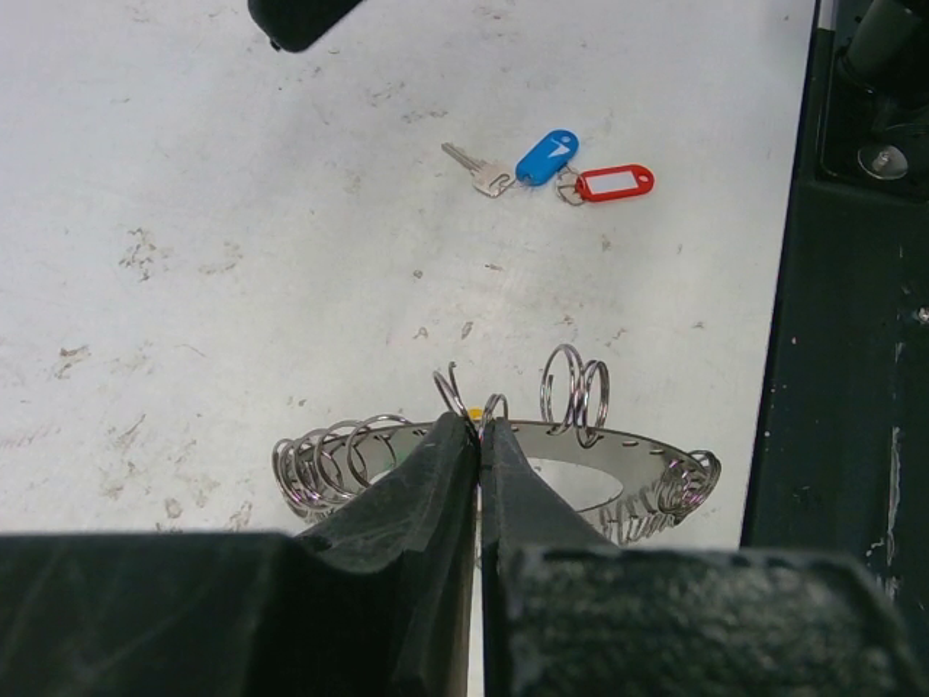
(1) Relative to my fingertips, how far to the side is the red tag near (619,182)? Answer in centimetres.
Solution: Right: 7.5 cm.
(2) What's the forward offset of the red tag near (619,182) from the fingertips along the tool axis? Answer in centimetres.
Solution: 24.0 cm.
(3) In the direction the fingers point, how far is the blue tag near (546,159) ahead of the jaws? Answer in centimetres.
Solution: 25.3 cm.
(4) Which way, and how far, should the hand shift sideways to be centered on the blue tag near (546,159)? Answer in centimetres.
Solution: Right: 3.1 cm.
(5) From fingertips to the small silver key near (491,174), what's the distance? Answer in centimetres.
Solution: 26.7 cm.
